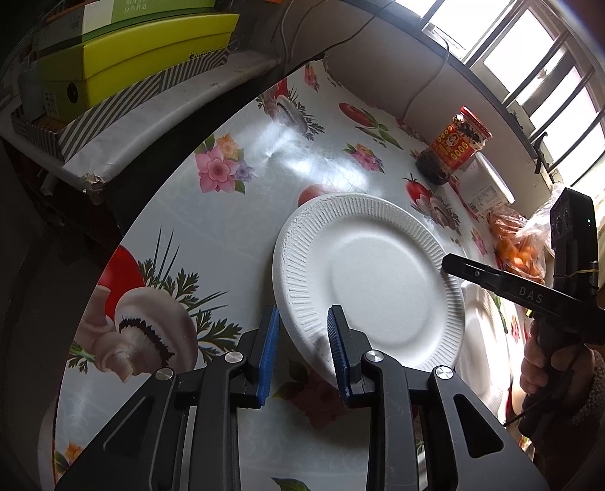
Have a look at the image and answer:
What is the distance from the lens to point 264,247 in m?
0.158

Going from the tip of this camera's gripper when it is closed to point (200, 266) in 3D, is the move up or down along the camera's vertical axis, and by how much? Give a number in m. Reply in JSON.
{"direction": "up", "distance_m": 0.026}

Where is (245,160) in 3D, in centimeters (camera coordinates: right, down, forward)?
(-4.7, -8.0, 18.4)

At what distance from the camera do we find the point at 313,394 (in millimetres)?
125

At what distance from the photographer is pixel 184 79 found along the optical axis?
0.229 meters

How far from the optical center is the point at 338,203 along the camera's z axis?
0.607 feet

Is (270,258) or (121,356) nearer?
(121,356)

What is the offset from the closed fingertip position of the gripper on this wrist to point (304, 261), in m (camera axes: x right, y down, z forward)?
(0.002, -0.029, 0.021)

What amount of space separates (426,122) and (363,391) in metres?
0.581

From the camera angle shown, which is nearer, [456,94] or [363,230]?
[363,230]

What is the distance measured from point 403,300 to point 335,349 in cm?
10.3

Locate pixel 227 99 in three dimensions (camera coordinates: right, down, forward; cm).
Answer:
(-11.9, -25.2, 30.5)

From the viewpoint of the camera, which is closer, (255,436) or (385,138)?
(255,436)

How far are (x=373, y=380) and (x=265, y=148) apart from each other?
7.95 inches

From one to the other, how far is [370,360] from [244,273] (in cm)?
9.7

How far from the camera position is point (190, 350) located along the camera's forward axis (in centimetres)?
11.2

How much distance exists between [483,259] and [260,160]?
36.2 centimetres

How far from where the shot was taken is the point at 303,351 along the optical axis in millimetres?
118

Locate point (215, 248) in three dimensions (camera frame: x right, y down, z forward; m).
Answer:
(-0.056, -0.003, 0.144)

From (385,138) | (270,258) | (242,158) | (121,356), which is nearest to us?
(121,356)

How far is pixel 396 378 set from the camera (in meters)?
0.062

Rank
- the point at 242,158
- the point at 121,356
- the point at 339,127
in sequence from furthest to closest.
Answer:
the point at 339,127 > the point at 242,158 > the point at 121,356

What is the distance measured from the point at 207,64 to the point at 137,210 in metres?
0.249

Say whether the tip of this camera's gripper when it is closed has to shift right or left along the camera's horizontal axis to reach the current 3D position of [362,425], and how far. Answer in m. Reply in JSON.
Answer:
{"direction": "right", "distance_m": 0.042}

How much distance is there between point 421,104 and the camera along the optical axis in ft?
1.320

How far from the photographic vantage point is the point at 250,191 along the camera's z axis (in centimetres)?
17.5

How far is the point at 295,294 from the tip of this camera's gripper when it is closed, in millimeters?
12
